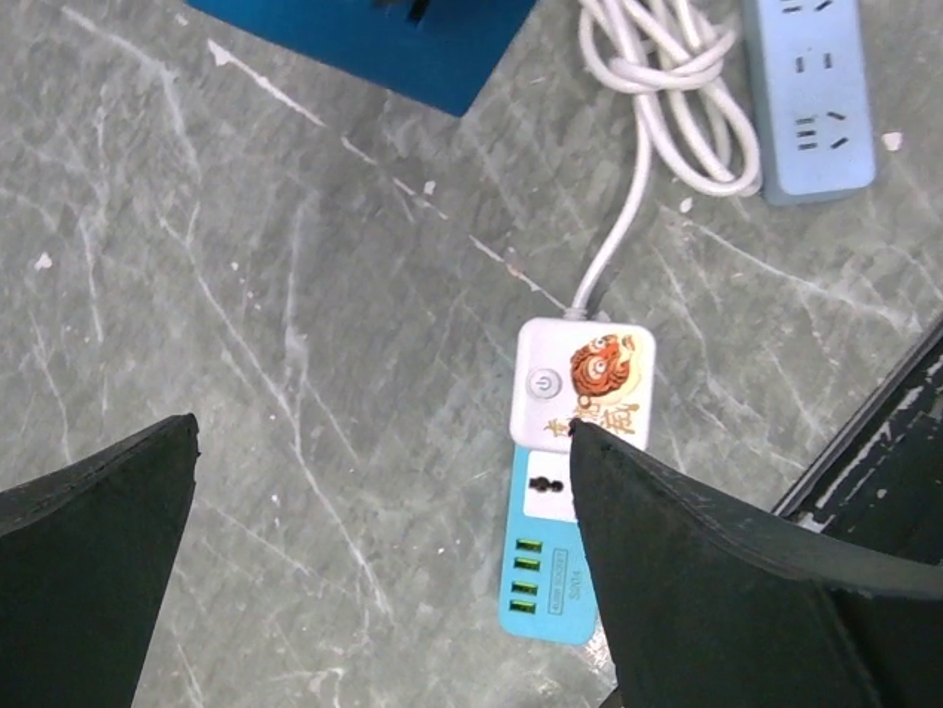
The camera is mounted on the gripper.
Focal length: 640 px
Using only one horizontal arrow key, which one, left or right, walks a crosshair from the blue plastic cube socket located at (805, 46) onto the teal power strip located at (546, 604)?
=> Left
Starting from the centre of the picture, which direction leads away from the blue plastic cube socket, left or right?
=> Left
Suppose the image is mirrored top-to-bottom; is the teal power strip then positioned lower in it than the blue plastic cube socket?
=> No
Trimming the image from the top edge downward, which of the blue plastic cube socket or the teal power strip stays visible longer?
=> The teal power strip
